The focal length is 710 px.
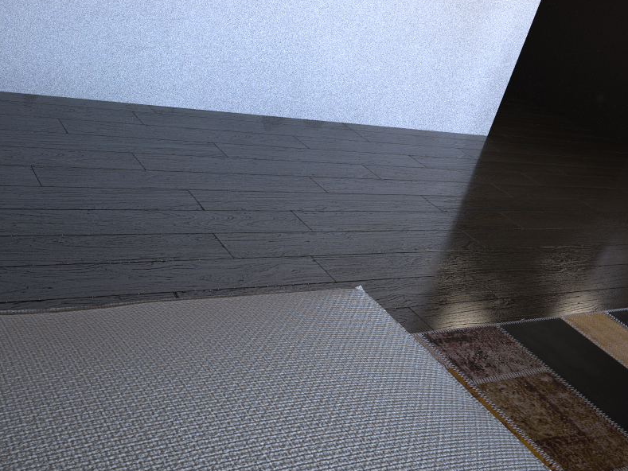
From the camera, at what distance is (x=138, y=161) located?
2458 mm

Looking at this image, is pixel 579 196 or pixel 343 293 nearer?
pixel 343 293

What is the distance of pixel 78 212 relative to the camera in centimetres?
200

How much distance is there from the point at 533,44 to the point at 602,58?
0.65 meters

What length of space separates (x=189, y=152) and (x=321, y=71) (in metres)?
1.04

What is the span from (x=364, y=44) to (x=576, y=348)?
6.48ft

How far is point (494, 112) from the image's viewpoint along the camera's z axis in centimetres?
421

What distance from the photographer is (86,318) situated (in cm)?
96

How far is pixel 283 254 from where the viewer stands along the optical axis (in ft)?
6.95

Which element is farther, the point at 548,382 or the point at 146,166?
the point at 146,166

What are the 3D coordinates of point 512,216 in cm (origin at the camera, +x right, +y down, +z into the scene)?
(84, -8, 303)

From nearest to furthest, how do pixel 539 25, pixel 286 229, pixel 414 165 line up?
pixel 286 229 → pixel 414 165 → pixel 539 25

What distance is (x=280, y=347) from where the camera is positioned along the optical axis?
0.98m

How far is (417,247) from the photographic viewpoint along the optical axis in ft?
8.01

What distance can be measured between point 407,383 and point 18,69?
229 centimetres

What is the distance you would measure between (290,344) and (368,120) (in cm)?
287

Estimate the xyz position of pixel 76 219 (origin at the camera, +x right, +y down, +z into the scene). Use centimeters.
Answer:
(-67, -5, 196)

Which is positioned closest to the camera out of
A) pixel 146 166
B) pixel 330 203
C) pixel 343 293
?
pixel 343 293

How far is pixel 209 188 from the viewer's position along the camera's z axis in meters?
2.42

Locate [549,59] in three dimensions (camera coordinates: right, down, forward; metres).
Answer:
(1.88, -1.41, 5.70)

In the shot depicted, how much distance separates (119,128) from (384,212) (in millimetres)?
1064

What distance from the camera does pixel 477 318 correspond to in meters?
2.09

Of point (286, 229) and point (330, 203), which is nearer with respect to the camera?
point (286, 229)
